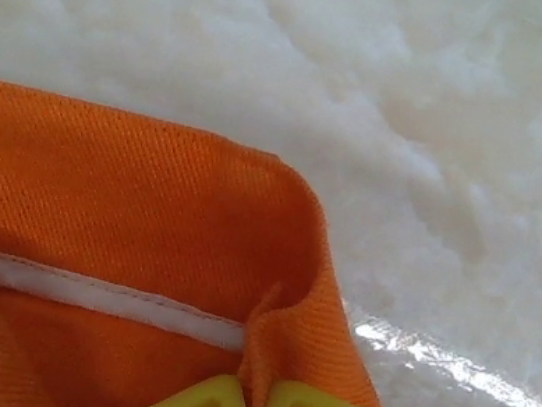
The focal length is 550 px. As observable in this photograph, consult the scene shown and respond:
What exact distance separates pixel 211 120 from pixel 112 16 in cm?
3.7

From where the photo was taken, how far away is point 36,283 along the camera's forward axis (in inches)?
5.11

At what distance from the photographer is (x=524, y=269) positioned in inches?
6.11

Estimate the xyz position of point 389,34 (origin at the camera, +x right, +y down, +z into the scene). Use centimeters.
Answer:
(3.2, -4.6, 15.0)

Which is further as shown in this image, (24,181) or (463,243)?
(463,243)

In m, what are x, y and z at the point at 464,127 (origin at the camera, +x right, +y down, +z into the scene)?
(0.053, -0.021, 0.153)

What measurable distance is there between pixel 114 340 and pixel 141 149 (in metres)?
0.05

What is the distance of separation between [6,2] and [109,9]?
0.03 m

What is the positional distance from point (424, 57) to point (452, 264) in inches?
2.25

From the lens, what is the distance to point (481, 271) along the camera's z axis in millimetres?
153

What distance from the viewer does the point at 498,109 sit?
0.15 meters

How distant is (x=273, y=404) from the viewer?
3.17 inches

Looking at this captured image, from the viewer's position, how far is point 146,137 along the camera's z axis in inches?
4.57

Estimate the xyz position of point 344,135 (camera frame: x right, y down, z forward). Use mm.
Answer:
(20, -18, 148)

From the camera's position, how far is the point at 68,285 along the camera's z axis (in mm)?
131

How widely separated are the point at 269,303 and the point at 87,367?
0.151 ft

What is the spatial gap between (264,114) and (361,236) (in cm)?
4.1

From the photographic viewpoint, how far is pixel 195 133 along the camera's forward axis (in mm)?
117

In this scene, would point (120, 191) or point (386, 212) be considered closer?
point (120, 191)

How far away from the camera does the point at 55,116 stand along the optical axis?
0.11 meters
